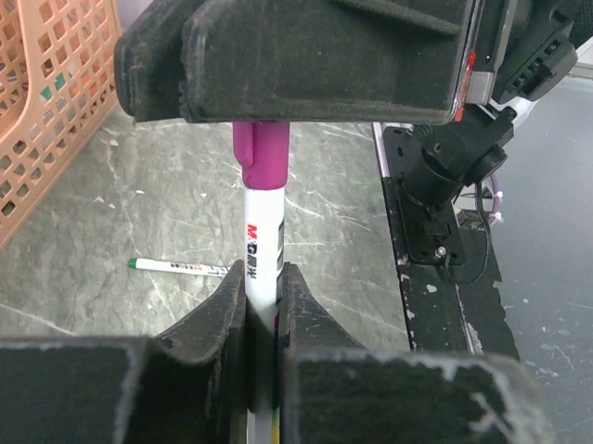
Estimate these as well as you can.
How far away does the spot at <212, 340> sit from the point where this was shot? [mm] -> Roughly 77 millimeters from the viewpoint.
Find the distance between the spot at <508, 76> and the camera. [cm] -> Roughly 21.6 centimeters.
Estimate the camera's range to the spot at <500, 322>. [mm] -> Looks like 423 millimeters.
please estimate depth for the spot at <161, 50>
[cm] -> Roughly 6.7 centimeters from the viewpoint.
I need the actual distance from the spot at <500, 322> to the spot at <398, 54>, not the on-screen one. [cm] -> Best guess: 41.0 centimeters.
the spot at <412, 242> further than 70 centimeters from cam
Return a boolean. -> false
